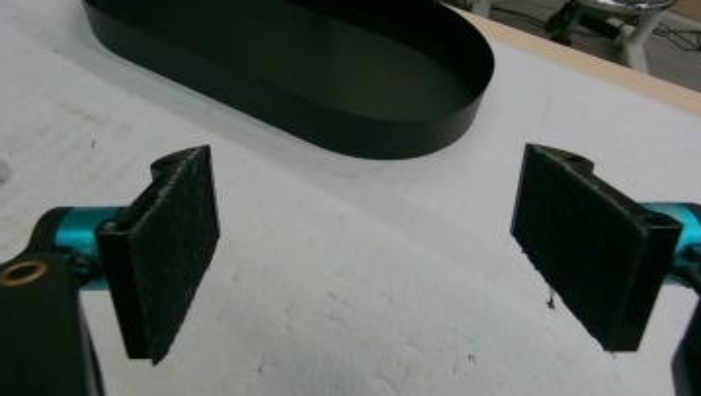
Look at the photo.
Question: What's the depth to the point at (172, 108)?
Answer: Somewhere near 245 millimeters.

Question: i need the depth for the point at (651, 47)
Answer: About 1712 millimeters.

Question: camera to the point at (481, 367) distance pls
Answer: 172 millimeters.

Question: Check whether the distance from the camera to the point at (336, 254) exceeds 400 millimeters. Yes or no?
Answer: No.

